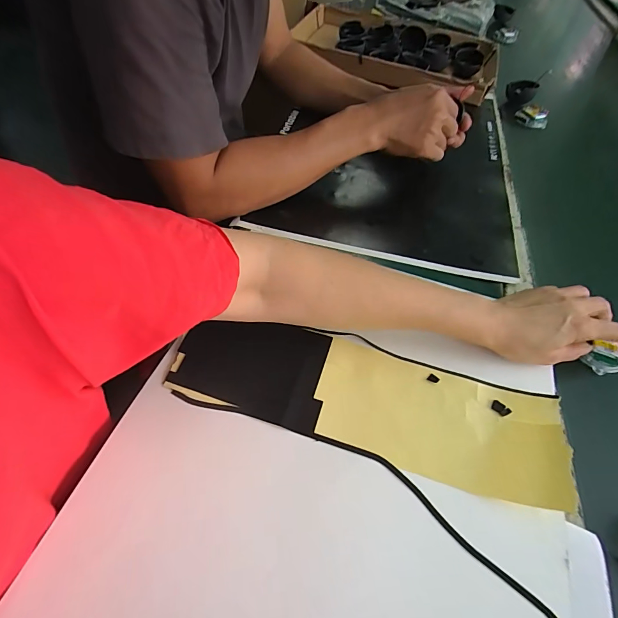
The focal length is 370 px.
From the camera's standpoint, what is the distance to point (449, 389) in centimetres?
36.2

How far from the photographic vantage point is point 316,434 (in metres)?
0.324

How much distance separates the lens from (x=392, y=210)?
54.8 centimetres

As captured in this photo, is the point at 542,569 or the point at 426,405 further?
the point at 426,405

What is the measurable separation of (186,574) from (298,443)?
0.124 metres

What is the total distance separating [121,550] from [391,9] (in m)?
1.260

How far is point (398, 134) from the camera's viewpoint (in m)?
0.483

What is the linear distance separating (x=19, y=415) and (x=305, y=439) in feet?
0.668

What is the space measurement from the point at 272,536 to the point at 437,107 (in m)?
0.508

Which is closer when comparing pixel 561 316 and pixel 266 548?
pixel 266 548

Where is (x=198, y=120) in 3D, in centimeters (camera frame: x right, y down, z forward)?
(-11.0, -18.6, 36.7)

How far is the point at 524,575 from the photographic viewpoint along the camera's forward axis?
0.890 ft

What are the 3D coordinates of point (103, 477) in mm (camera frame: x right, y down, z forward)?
(-163, 133, 294)

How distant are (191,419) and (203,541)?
9.4cm

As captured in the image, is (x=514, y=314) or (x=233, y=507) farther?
(x=514, y=314)

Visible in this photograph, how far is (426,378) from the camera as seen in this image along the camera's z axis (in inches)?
14.48

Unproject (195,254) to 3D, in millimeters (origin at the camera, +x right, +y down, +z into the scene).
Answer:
(-75, -36, 242)

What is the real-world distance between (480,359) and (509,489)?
0.415ft

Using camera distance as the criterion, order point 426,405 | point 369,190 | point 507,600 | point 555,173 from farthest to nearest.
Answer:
point 555,173, point 369,190, point 426,405, point 507,600

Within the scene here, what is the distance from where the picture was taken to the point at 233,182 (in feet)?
1.424

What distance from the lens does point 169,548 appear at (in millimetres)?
283

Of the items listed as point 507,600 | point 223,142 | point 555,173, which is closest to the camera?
point 507,600

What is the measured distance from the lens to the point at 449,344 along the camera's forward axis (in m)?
0.392
